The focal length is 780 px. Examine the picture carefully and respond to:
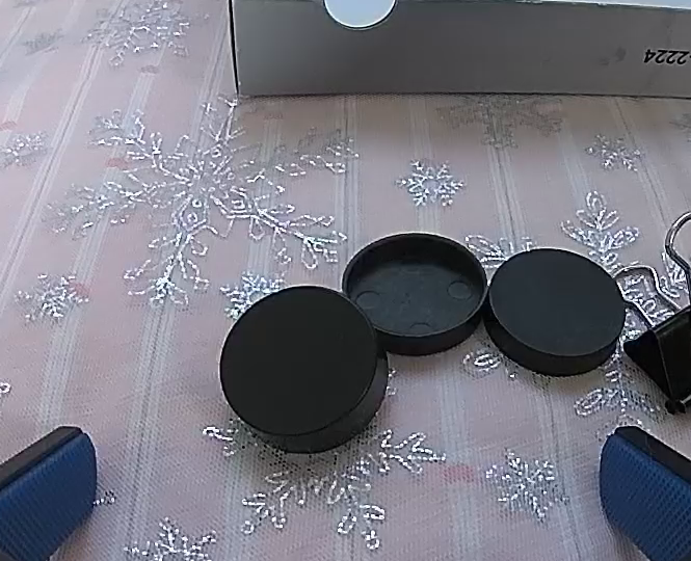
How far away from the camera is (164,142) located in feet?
0.739

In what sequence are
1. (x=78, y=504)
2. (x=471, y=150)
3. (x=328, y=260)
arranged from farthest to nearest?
(x=471, y=150)
(x=328, y=260)
(x=78, y=504)

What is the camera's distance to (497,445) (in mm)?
158

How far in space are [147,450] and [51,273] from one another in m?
0.061

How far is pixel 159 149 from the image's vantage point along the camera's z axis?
8.82 inches

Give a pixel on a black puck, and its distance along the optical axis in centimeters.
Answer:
(303, 372), 15.4 centimeters

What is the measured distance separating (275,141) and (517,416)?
110 millimetres

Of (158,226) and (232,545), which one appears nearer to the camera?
(232,545)

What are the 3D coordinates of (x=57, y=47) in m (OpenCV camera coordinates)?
(-0.108, -0.086, 0.266)

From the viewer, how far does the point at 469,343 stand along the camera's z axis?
0.176m

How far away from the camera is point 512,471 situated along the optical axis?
0.153 metres

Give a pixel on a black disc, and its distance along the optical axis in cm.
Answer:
(556,312), 17.3 cm

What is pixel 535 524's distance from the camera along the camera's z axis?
14.5 centimetres

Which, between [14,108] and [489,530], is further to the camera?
[14,108]

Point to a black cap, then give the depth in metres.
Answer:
[416, 294], 0.182 metres

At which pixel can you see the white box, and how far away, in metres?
(566, 65), 0.231 metres

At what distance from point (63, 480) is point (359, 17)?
0.508 feet

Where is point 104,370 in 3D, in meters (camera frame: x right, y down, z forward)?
(-0.055, 0.021, 0.170)

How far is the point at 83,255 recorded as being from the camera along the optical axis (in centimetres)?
19.5

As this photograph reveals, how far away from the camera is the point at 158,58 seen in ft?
0.847

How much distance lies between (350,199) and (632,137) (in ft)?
0.305
